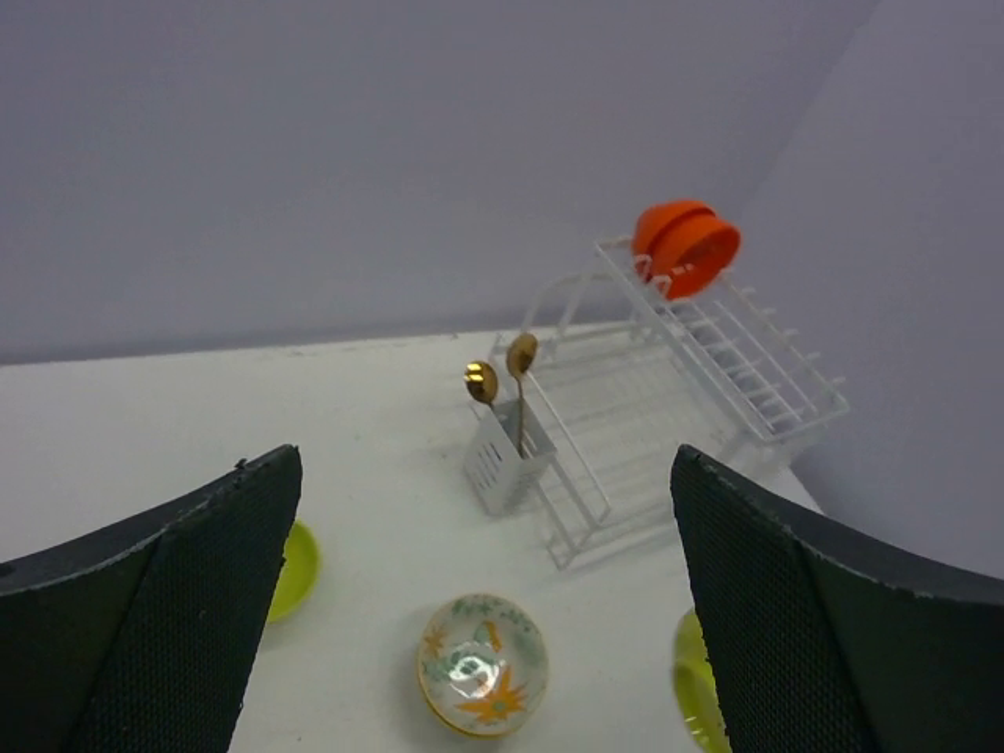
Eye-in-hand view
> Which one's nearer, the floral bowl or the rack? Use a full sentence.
From the camera's viewpoint, the closer of the floral bowl and the rack is the floral bowl.
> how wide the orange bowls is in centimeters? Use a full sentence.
To fit around the orange bowls, the fingers should spread 8.8 cm.
